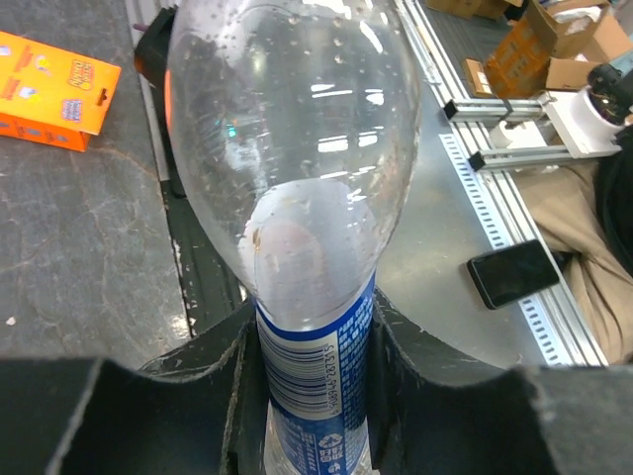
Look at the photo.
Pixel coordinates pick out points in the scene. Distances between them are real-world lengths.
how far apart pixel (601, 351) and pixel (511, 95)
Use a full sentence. Measured in 3D, the distance from pixel (601, 351) to pixel (511, 95) is 2132 mm.
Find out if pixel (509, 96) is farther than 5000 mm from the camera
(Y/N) N
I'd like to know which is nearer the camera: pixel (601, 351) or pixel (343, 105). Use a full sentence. Between pixel (601, 351) and pixel (343, 105), the one that comes first in depth is pixel (343, 105).
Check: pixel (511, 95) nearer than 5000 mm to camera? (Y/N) Y
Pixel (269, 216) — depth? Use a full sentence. From where the picture was taken, pixel (269, 216) is about 79 mm away.
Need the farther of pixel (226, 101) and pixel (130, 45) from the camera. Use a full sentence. Ranking pixel (226, 101) and pixel (130, 45) by depth, the farther comes out as pixel (130, 45).
